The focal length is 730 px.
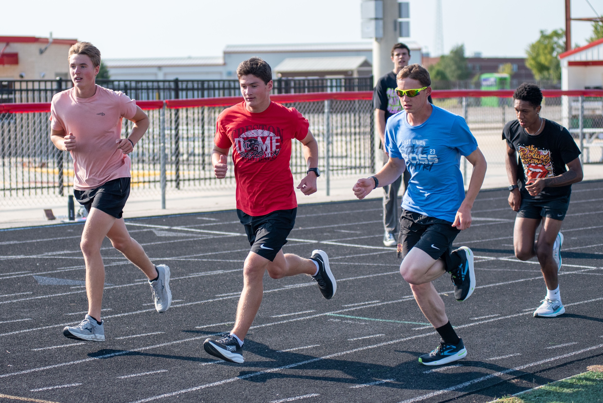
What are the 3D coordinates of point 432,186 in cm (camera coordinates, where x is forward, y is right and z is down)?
(477, 86, -10)

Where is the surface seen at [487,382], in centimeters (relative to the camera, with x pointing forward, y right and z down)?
(436, 111, 108)

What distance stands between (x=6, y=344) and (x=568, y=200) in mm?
4493

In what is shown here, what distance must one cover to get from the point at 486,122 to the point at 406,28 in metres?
18.8

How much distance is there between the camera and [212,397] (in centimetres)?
419

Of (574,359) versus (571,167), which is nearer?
(574,359)

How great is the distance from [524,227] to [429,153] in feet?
5.57

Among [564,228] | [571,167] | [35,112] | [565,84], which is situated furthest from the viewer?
[565,84]

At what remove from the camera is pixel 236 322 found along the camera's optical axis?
468cm

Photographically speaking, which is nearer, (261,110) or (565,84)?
(261,110)

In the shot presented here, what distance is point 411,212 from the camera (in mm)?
4863

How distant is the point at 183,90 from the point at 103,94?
10905 millimetres

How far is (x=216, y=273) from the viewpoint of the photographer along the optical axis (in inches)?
296

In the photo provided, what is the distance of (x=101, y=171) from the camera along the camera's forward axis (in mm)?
5438

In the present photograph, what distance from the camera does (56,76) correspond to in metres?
26.5

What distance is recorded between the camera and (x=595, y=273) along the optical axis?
7223mm

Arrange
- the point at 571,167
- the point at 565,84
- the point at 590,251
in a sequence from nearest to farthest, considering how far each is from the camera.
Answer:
1. the point at 571,167
2. the point at 590,251
3. the point at 565,84

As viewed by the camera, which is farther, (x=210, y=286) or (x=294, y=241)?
(x=294, y=241)

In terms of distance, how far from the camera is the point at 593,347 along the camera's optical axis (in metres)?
4.98

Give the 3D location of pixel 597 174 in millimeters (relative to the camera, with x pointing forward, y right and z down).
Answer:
(16109, 6540, -598)

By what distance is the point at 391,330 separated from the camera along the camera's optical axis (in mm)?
5465

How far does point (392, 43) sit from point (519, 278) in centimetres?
883

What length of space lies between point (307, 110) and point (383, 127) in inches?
329
